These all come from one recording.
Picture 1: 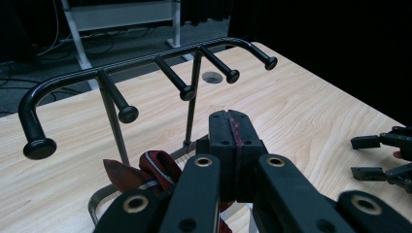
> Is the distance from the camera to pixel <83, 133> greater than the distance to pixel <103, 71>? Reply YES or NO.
YES
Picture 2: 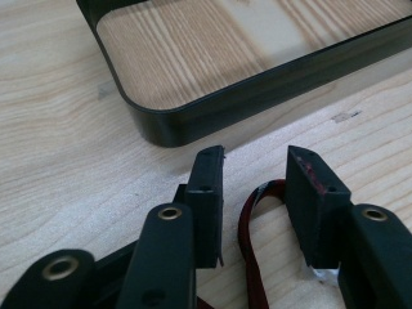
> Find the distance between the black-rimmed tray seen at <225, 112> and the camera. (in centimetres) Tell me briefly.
About 13.0 centimeters.
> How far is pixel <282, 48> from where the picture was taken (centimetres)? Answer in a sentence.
The camera is 15.7 centimeters from pixel <282, 48>.
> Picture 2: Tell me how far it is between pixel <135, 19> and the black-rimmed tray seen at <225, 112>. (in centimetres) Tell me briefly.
Around 8.5 centimeters, point to point.
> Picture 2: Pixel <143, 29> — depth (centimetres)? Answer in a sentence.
It's 16.2 centimeters away.
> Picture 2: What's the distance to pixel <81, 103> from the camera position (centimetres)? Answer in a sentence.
It's about 15.0 centimeters away.
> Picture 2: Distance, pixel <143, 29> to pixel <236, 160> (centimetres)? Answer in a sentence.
I get 9.4 centimeters.
